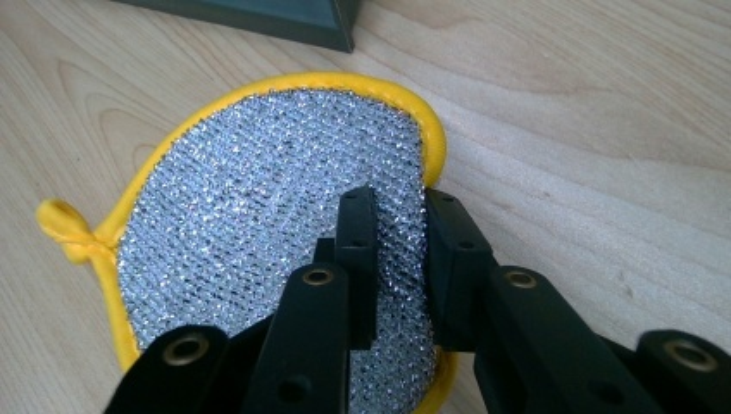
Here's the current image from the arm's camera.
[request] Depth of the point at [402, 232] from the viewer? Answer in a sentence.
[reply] It's roughly 9.3 centimetres from the lens.
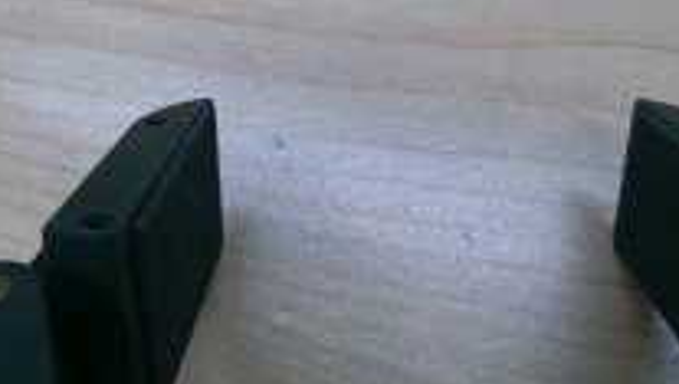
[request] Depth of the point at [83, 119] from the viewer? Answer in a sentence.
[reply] It's roughly 11.9 centimetres from the lens.
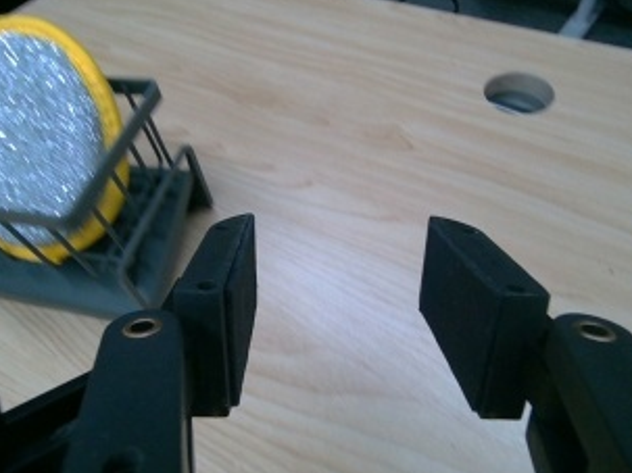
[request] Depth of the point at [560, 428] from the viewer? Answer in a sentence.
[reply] It's roughly 6.8 centimetres from the lens.
